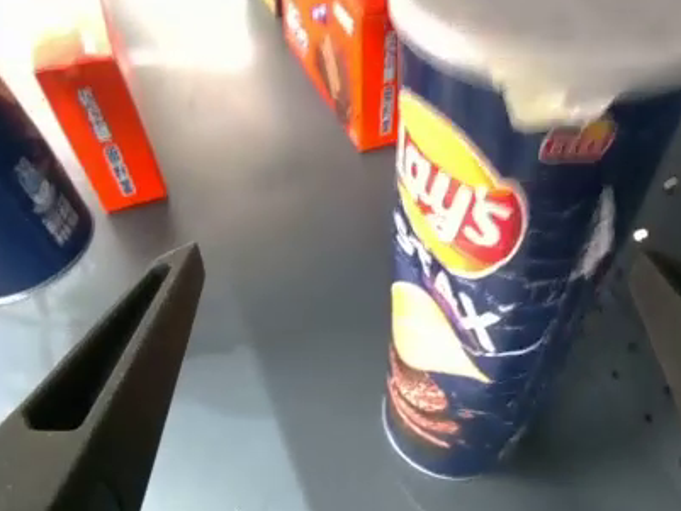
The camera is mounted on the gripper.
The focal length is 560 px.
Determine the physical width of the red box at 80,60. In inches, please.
1.6
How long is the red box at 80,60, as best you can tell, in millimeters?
106
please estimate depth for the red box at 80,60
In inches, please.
11.1
